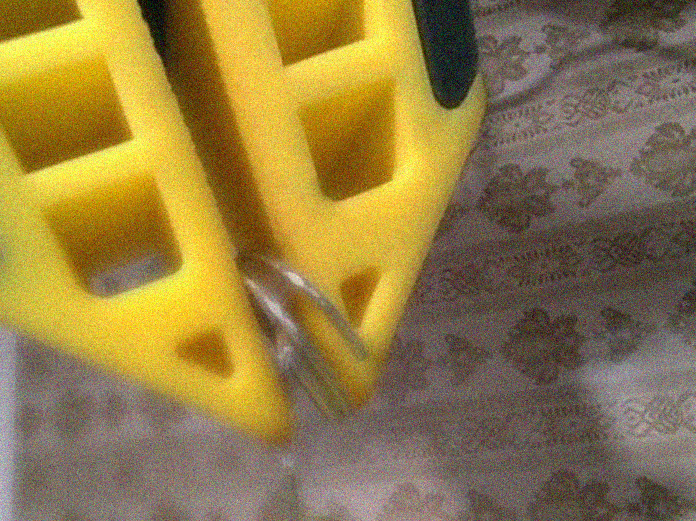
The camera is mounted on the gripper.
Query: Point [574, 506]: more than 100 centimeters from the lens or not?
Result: no
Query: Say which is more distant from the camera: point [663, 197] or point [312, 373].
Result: point [663, 197]
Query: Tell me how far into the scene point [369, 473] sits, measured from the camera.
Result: 60.9 centimeters
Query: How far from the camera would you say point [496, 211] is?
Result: 63.4 centimeters
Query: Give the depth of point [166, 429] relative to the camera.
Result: 69.6 centimeters
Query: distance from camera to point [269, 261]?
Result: 6.6 centimeters
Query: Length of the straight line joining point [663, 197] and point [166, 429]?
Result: 53.9 centimeters
